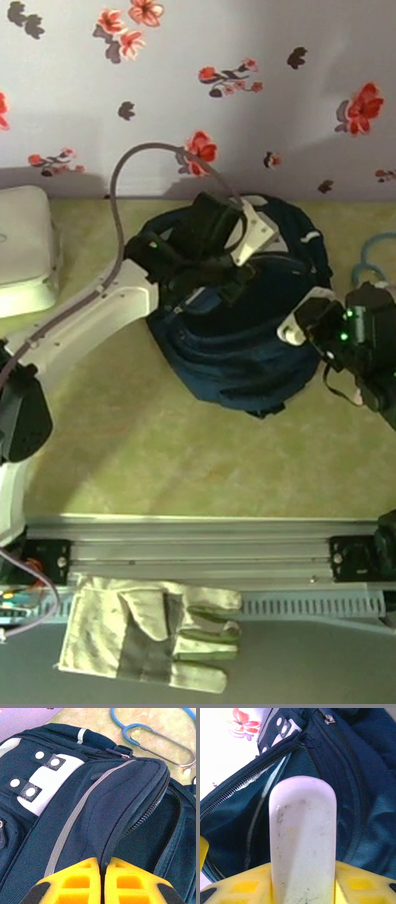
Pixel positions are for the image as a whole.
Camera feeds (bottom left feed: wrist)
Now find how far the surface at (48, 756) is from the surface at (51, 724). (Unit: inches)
~4.3 in.

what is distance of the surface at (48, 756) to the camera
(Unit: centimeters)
~26.4 cm.

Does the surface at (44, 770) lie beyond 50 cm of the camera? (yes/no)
No.

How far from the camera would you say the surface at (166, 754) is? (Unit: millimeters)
~359 mm.

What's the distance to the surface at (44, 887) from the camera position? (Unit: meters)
~0.061 m.

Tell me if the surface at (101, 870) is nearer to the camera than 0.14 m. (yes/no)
Yes.

